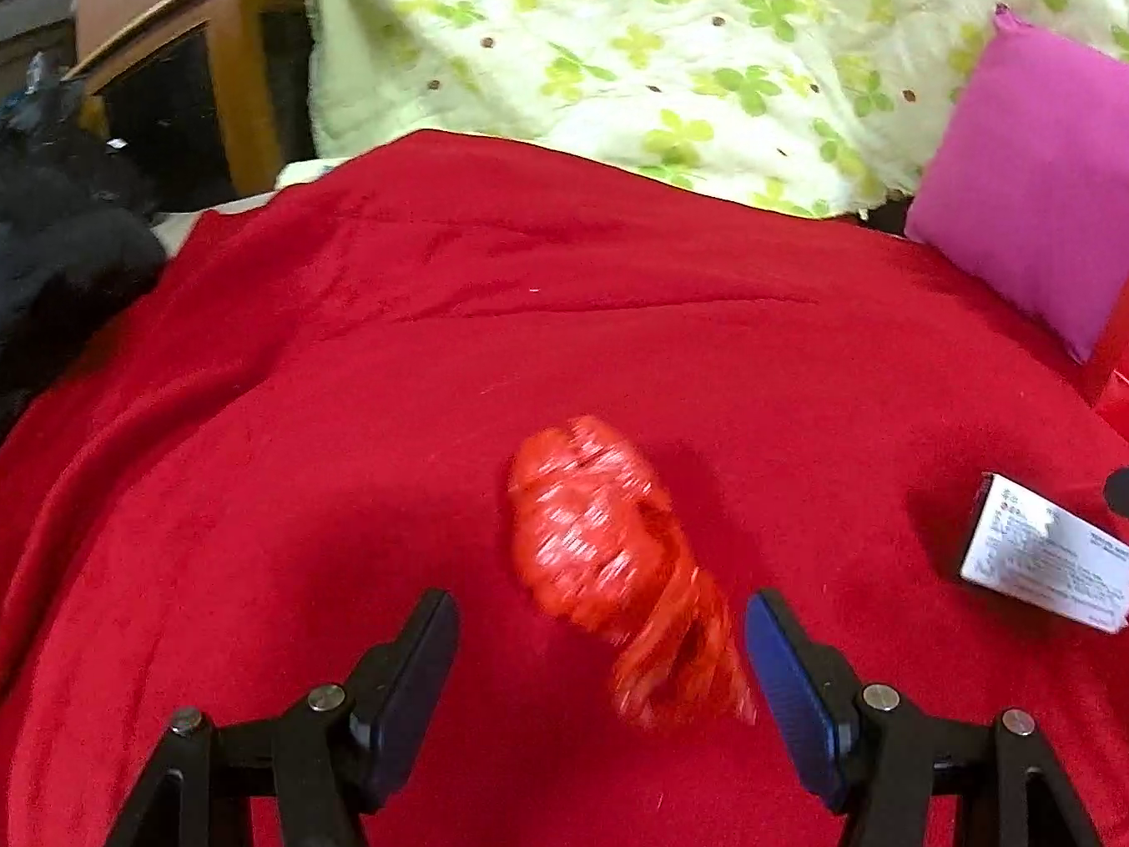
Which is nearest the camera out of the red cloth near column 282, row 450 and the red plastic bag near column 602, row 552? the red plastic bag
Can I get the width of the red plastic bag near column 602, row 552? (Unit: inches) approximately 1.9 inches
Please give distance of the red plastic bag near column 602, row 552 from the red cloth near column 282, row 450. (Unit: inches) approximately 7.8 inches
